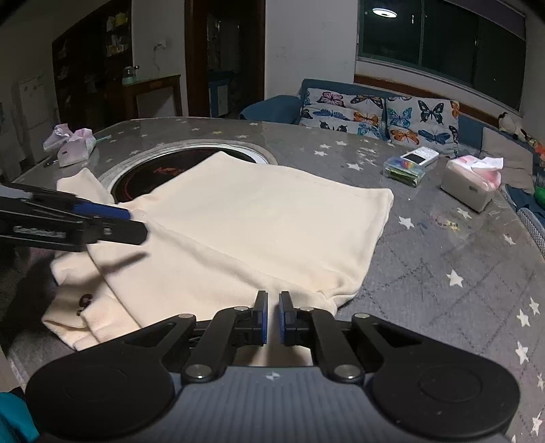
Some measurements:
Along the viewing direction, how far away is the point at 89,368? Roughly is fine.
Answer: 5 centimeters
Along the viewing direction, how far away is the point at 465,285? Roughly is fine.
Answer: 19 centimeters
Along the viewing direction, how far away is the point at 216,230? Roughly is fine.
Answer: 25 centimeters
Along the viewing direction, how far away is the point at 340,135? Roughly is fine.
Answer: 54 centimeters
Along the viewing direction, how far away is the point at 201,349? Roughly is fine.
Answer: 7 centimeters
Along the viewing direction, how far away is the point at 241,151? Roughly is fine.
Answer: 44 centimeters
